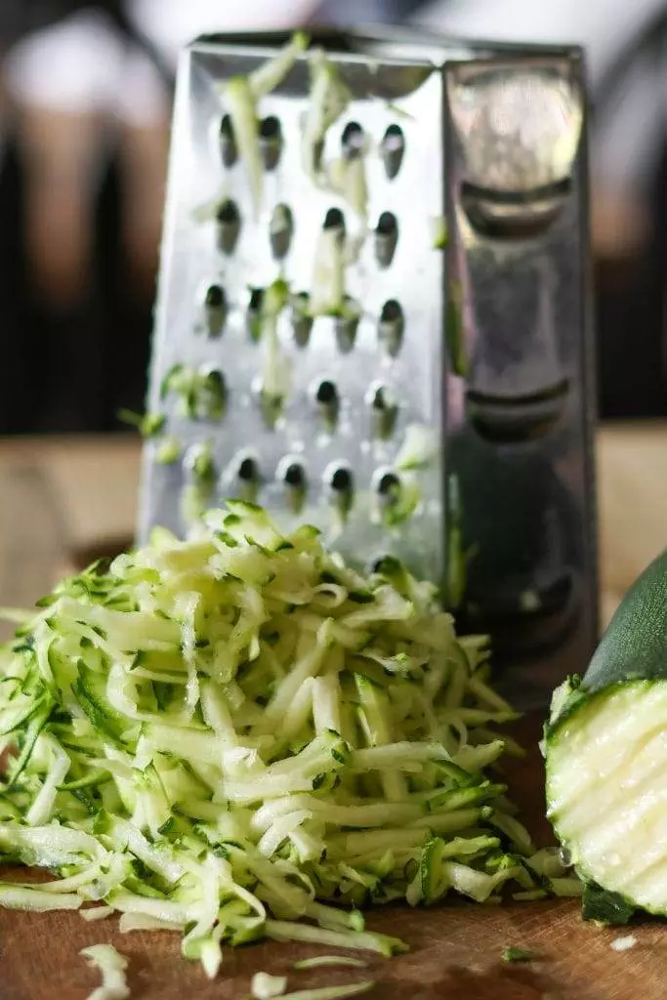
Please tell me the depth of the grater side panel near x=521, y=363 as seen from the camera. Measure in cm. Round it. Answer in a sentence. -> Along the camera's viewing axis, the grater side panel near x=521, y=363 is 58 cm out.
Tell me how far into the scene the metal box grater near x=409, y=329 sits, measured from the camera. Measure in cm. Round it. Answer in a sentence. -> The range from the camera to the metal box grater near x=409, y=329 is 57 cm.
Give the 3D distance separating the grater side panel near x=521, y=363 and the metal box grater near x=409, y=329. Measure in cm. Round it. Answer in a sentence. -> The vector from the grater side panel near x=521, y=363 to the metal box grater near x=409, y=329 has a length of 4 cm.
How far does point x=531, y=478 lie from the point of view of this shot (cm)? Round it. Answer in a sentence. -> Point x=531, y=478 is at a depth of 59 cm.
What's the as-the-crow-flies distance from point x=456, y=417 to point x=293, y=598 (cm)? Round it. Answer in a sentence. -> The estimated distance from point x=293, y=598 to point x=456, y=417 is 10 cm.
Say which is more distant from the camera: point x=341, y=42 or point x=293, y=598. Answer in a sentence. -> When point x=341, y=42 and point x=293, y=598 are compared by camera distance, the farther is point x=341, y=42.
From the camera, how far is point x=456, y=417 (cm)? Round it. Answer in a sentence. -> The camera's distance to point x=456, y=417 comes out to 57 cm.
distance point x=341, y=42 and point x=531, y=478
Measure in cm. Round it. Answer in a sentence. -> Going straight from point x=341, y=42 to point x=531, y=478 covers 15 cm.
